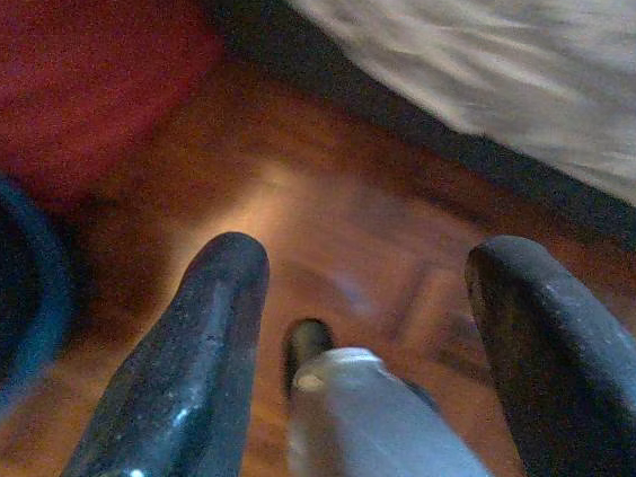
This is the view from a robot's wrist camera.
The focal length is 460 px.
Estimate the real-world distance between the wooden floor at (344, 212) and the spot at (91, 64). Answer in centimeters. 35.3 cm
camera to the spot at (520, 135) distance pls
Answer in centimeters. 45.2 cm
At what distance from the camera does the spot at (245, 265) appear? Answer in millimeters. 85 mm
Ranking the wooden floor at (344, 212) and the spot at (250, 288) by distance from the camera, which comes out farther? the wooden floor at (344, 212)
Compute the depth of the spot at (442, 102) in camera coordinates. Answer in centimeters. 46.1 cm
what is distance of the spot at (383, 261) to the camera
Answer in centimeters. 64.7 cm
